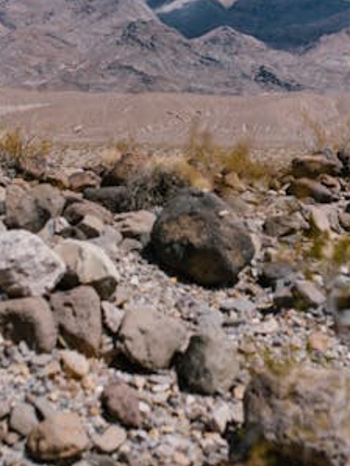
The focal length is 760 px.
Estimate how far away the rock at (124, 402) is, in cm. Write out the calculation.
Edge pixels: (122, 380), (122, 427)
Physical span ≈ 33.4 cm
Apparent span = 427 − 380 = 47 px
Depth = focal length × physical span ÷ apparent span = 760 × 33.4 ÷ 47 = 540.1 cm
